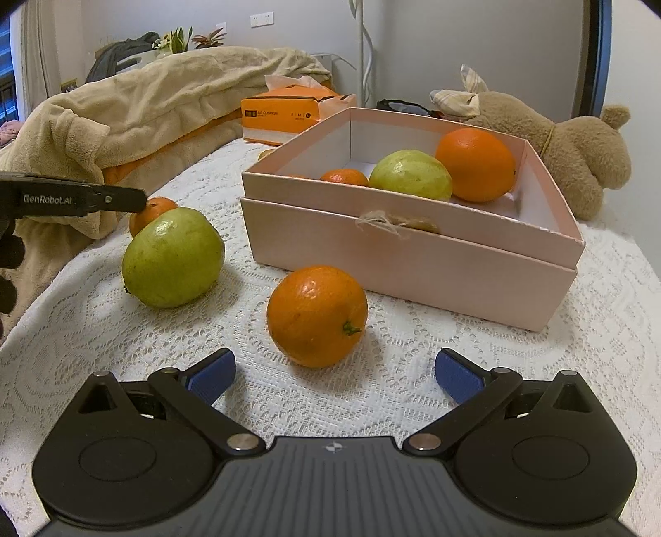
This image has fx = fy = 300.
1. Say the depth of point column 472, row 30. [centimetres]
113.1 centimetres or so.
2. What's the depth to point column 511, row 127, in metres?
About 0.255 metres.
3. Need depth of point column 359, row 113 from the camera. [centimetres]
That's 29.6 centimetres.
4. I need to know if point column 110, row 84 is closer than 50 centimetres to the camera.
yes
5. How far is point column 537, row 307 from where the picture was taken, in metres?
I'd say 0.145 metres.
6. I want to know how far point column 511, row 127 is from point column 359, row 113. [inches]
Straight line: 6.5 inches.
